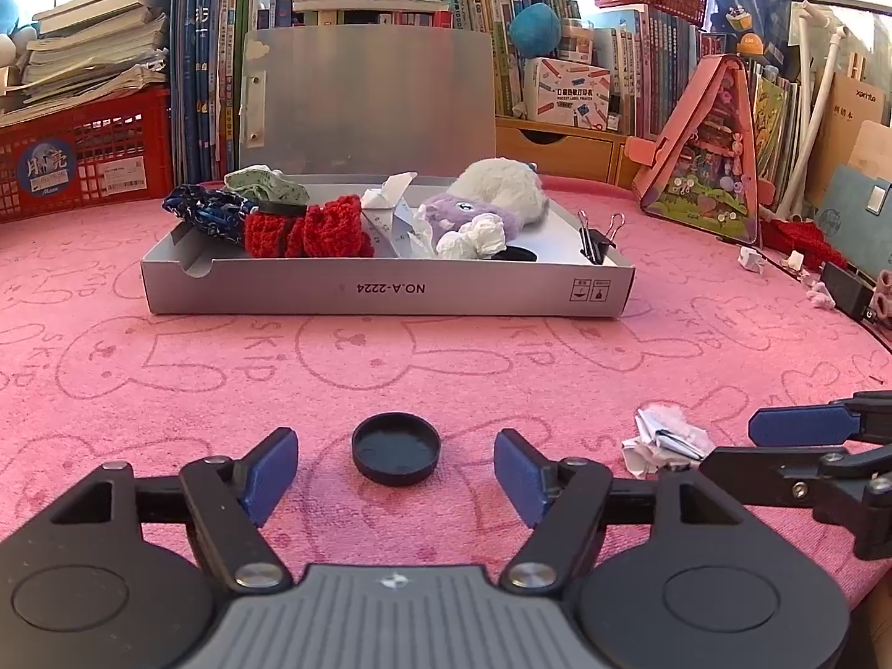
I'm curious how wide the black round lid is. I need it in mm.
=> 33
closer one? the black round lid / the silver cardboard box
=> black round lid
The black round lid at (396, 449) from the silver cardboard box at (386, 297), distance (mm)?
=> 107
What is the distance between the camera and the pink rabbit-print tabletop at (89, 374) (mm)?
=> 199
